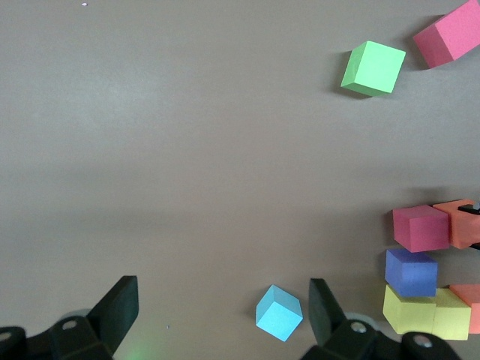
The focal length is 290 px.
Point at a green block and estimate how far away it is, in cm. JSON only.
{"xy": [376, 63], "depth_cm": 42.5}
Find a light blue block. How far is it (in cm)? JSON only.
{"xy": [279, 311], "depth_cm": 50.7}
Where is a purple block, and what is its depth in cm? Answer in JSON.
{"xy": [412, 271], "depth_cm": 48.1}
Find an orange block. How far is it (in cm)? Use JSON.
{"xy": [463, 223], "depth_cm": 44.7}
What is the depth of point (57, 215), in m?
0.556
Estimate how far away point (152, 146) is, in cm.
52.1
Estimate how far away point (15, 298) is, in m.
0.596
